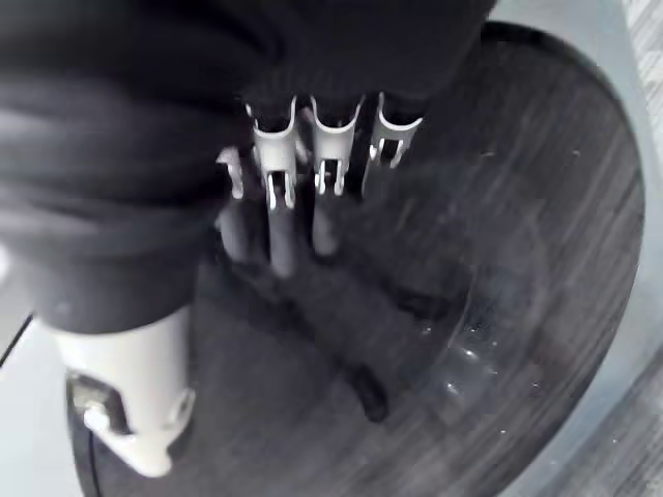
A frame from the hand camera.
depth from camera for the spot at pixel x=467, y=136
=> Approx. 6.9 inches
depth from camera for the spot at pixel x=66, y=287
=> Approx. 2.4 inches
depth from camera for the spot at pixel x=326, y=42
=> Approx. 2.2 inches
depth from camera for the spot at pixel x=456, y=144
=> Approx. 7.0 inches
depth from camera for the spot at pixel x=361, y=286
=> Approx. 7.6 inches
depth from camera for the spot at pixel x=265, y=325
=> Approx. 7.1 inches
